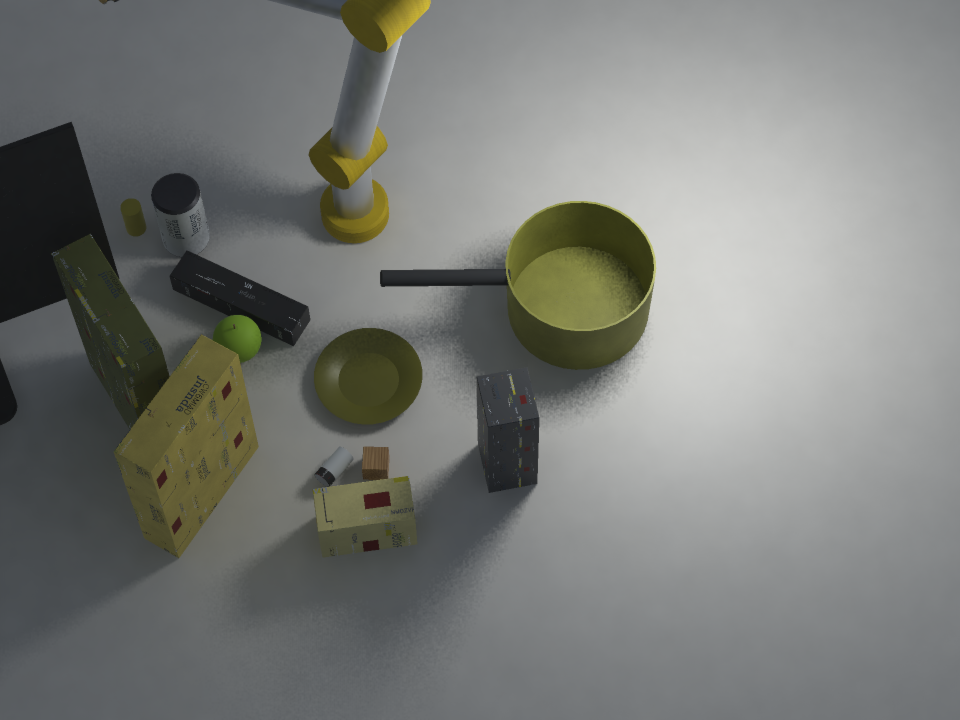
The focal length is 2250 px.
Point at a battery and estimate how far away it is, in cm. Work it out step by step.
Position in the image: (334, 466)
Endpoints: (320, 482), (347, 451)
Apparent size = sqrt((347 - 320)^2 + (482 - 451)^2) = 41 px
Physical size ≈ 5.4 cm
Depth = focal length * physical size / apparent size = 2250 * 5.4 / 41 = 296.3 cm
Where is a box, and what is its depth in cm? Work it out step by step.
Position in the image: (111, 329)
Endpoints: (61, 248), (152, 399)
Apparent size = sqrt((152 - 61)^2 + (399 - 248)^2) = 176 px
Physical size ≈ 21.8 cm
Depth = focal length * physical size / apparent size = 2250 * 21.8 / 176 = 278.7 cm
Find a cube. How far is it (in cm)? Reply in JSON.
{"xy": [375, 463], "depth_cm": 294.4}
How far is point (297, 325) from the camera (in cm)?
303.9
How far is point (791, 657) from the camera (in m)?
2.85
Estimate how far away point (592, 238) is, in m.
3.11
